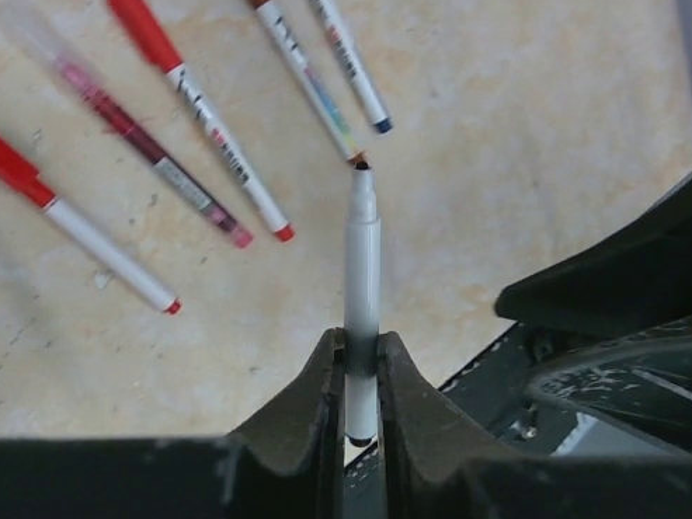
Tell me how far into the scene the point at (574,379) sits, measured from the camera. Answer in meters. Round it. 0.18 m
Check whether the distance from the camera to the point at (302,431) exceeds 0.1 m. no
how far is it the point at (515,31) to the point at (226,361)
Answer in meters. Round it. 0.31 m
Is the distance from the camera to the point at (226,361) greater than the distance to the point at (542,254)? no
